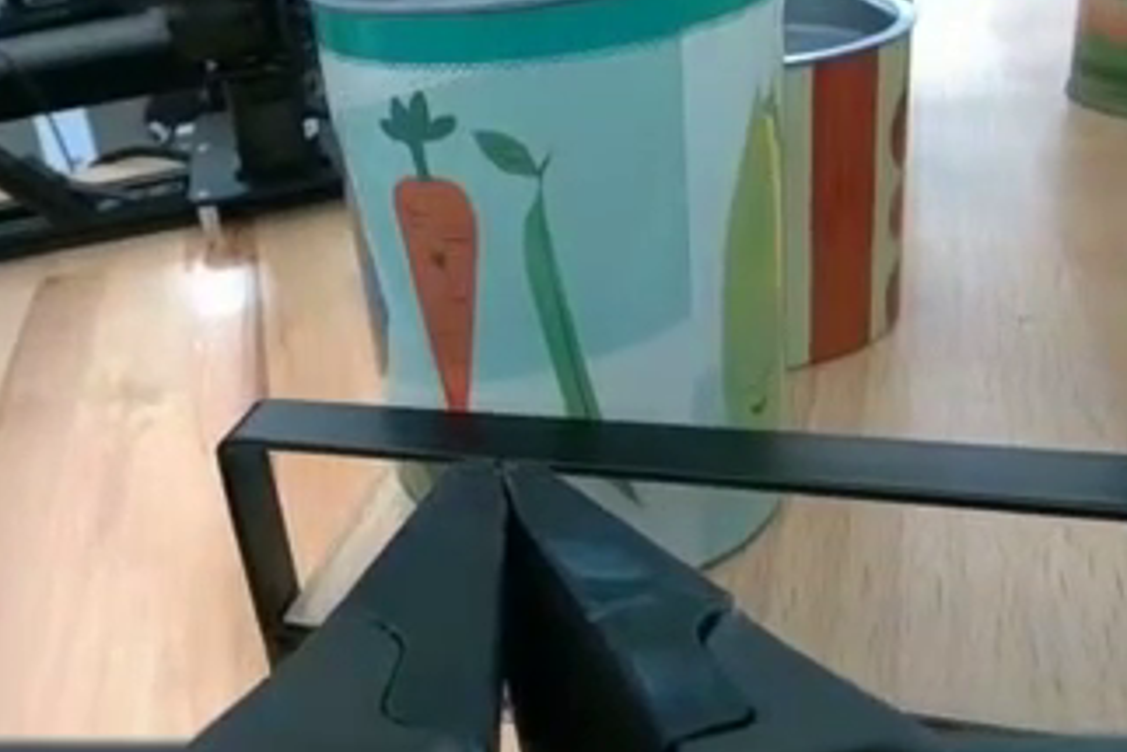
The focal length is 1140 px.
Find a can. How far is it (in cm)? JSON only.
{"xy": [544, 50], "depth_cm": 13.3}
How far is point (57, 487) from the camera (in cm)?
49.0
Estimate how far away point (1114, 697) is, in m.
0.136
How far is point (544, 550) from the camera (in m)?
0.085
